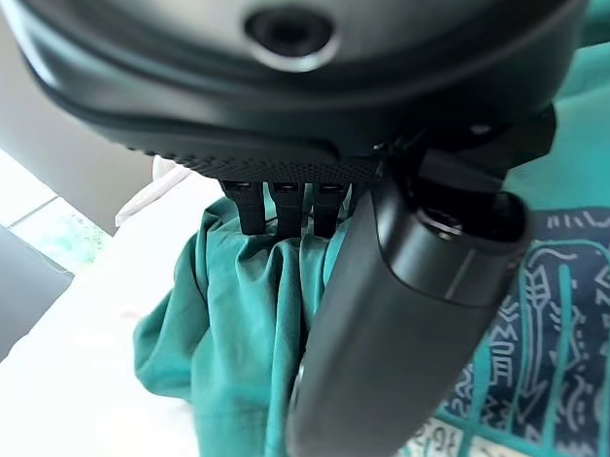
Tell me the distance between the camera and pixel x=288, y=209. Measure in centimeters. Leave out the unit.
13.6
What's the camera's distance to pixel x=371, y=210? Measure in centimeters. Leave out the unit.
6.0
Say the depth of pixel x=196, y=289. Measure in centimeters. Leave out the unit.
15.8
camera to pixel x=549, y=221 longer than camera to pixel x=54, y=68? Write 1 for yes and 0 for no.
1
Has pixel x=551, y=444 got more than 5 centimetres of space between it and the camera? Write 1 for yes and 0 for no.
1
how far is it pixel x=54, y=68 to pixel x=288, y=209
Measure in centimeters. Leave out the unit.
9.3
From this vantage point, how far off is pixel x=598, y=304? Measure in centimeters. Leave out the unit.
8.2
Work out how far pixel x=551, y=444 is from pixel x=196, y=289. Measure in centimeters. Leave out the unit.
15.1
